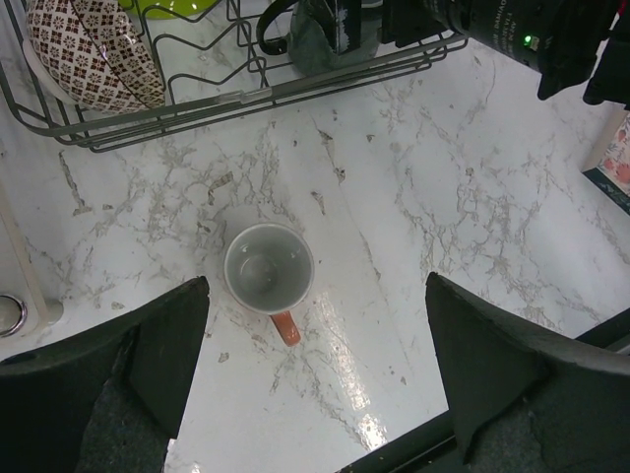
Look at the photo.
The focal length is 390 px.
(1) remaining fingertip advance to the cup at (268, 265)?
(1) 5.3 inches
(2) 11.0 inches
Solution: (1) 5.3 inches
(2) What's the distance between the gripper's fingertips and the dish rack at (218, 76)?
(1) 12.9 inches
(2) 21.6 inches
(3) 7.7 inches
Solution: (1) 12.9 inches
(3) Am I, at my fingertips, closer than 22 inches to the small patterned bowl at (86, 43)?
(1) No
(2) Yes
Solution: (2) Yes
(4) In which direction and by how much should the end effector translate sideways to align with the cup at (268, 265)?
(1) left 1.9 inches
(2) right 1.9 inches
Solution: (1) left 1.9 inches
